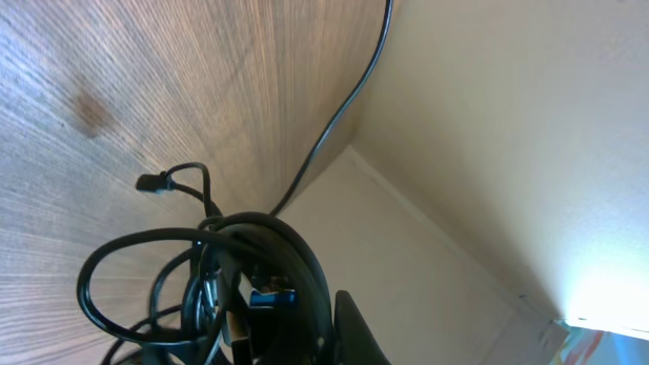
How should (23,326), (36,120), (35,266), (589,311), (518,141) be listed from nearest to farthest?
(36,120), (35,266), (23,326), (518,141), (589,311)

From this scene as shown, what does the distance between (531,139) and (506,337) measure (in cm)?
62.2

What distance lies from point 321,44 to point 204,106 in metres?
0.156

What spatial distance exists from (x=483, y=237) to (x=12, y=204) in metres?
0.857

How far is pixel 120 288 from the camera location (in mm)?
427

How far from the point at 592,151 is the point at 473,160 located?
0.203m

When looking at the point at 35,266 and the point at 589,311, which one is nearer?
the point at 35,266

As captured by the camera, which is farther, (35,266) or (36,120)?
(35,266)

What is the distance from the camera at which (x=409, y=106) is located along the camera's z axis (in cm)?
64.4

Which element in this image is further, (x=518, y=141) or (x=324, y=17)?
(x=518, y=141)

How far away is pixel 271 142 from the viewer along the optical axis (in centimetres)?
47.4

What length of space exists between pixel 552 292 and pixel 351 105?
65.5 cm

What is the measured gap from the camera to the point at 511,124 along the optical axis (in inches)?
19.84

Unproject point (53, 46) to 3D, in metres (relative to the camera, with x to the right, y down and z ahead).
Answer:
(-0.126, -0.063, 0.159)

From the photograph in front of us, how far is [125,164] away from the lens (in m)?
0.261

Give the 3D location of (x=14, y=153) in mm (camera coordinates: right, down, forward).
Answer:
(-166, -16, 182)

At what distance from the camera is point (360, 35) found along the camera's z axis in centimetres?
43.9

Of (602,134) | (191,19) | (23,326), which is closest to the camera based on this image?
(191,19)

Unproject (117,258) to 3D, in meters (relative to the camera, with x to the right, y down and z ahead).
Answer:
(-0.220, 0.081, 0.361)

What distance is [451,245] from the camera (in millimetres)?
926

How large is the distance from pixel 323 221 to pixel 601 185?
604mm

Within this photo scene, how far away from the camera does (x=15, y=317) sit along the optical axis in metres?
0.293

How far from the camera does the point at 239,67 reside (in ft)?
0.942
